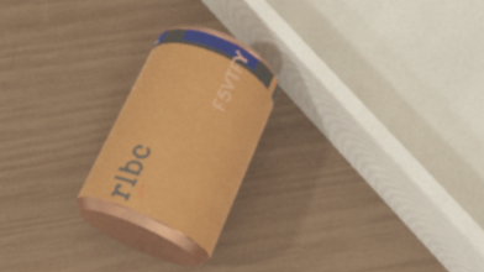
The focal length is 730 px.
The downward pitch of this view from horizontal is 68°.
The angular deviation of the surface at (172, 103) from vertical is 81°.
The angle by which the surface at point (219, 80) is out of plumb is 73°.
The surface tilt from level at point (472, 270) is 90°.
